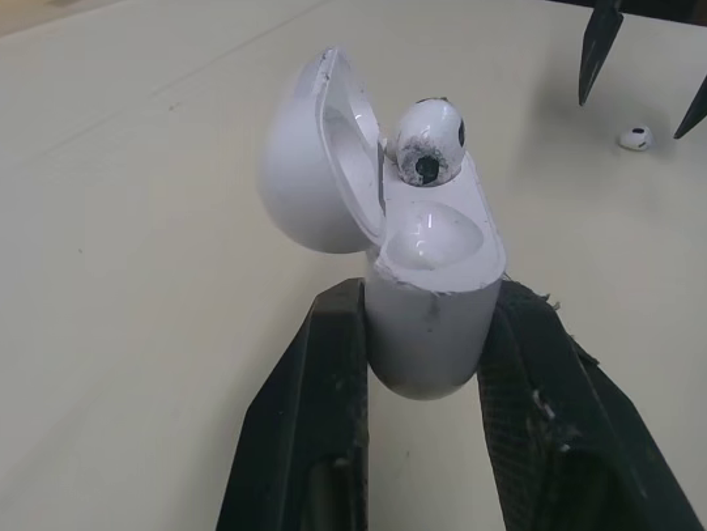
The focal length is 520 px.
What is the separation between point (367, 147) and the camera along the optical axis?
82mm

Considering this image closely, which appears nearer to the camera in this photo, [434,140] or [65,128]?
[434,140]

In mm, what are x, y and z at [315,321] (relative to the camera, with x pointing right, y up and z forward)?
(-5, -8, 73)

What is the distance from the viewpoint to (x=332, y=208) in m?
0.069

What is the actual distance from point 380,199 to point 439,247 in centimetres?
1.2

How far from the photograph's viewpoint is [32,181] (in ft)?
0.832

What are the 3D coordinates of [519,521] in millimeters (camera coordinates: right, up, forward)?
(23, -35, 69)

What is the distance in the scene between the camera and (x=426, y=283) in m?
0.068

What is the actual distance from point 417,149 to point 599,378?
0.042 metres

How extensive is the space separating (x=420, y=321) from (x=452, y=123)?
3.2 centimetres

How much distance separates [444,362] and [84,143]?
0.271 metres

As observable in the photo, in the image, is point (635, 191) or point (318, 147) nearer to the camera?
point (318, 147)

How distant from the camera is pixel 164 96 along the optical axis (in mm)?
324

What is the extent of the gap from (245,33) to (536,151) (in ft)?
0.848

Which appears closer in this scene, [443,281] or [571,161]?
[443,281]

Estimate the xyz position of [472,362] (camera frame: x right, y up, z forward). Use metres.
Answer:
(0.018, -0.015, 0.079)

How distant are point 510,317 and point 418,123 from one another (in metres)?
0.033

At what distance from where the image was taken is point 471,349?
3.00 inches

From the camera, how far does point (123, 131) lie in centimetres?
29.2

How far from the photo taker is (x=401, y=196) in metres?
0.079

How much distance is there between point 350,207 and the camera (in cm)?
7.0
